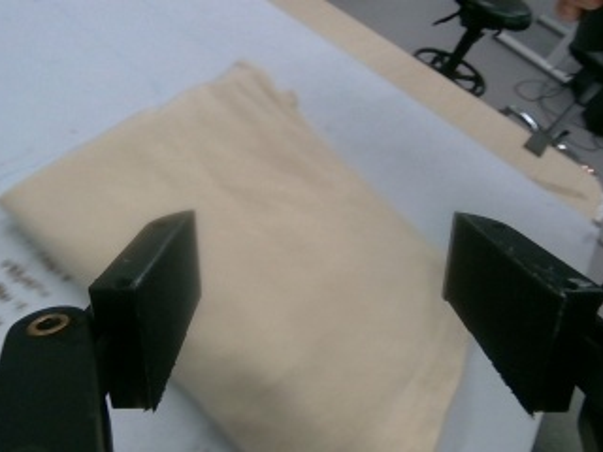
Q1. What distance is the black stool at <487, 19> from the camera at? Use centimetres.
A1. Depth: 142.4 cm.

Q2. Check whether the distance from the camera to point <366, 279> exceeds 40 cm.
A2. no

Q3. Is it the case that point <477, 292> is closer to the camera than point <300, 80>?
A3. yes

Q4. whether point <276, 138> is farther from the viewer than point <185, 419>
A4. yes

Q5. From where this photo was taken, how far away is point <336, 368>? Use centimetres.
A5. 20.5 cm from the camera.

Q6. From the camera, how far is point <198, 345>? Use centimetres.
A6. Point <198, 345> sits about 18.9 cm away.

